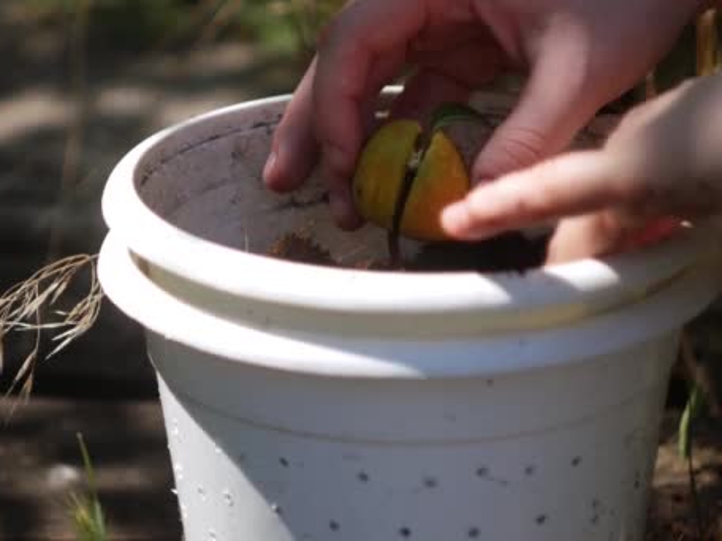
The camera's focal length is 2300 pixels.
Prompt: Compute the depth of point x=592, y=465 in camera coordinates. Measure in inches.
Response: Approx. 32.1 inches.

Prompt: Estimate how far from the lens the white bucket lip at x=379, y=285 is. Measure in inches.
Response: Approx. 29.9 inches.

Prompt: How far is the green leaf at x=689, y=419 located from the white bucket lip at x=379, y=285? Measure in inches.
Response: Approx. 10.7 inches.

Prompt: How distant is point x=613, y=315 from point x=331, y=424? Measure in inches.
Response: Approx. 4.0 inches.

